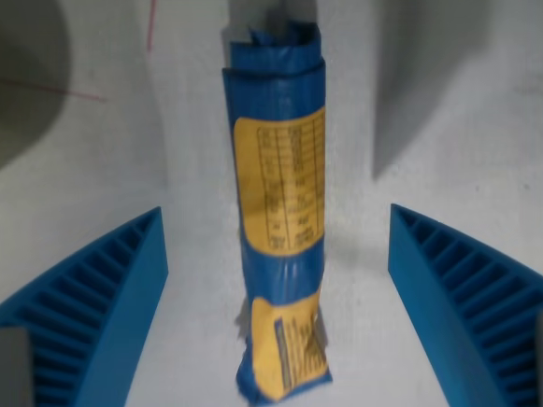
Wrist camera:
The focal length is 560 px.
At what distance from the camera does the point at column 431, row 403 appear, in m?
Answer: 0.272 m or so.
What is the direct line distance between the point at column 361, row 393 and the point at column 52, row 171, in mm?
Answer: Just about 171 mm.
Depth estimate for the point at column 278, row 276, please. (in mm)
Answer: 203 mm.
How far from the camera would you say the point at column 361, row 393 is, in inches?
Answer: The point at column 361, row 393 sits about 10.6 in away.
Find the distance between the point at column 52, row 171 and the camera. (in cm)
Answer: Estimated at 22.3 cm.
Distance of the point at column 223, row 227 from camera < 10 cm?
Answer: no
